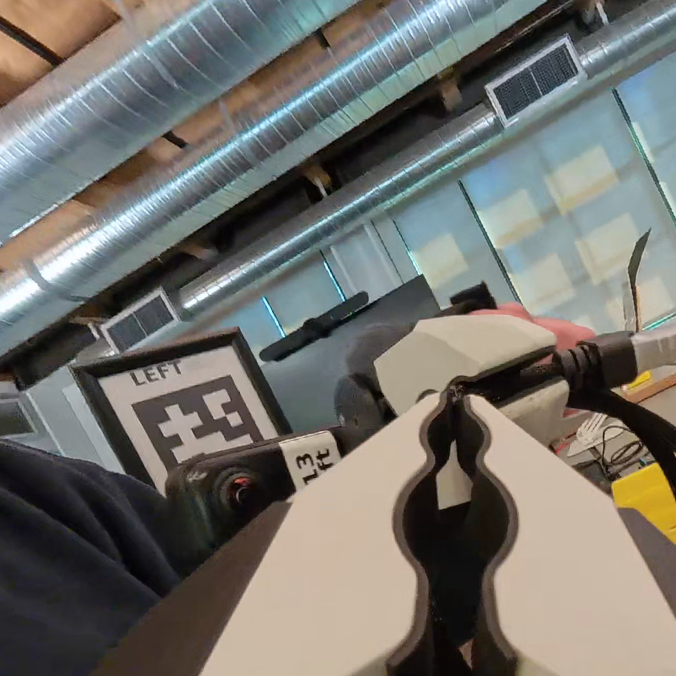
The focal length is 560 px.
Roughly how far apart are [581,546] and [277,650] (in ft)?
0.152

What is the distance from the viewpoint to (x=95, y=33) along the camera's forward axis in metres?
3.529

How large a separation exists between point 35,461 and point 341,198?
15.221ft

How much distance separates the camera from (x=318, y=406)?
162.92 inches

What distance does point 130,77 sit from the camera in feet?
9.689

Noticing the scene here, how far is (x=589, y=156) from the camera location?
16.510 ft

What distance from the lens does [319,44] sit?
392.1 cm

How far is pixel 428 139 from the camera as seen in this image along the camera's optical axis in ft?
15.381

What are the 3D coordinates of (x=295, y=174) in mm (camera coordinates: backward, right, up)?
(-4795, -242, 1188)

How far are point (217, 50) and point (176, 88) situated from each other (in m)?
0.266

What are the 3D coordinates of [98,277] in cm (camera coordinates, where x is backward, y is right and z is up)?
(-412.1, -145.4, 31.1)

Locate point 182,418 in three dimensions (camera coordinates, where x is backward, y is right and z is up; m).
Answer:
(-0.841, -0.209, -0.123)

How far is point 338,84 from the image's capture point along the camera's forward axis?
3.448 metres

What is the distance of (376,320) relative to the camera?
3997 mm

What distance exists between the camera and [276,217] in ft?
17.503
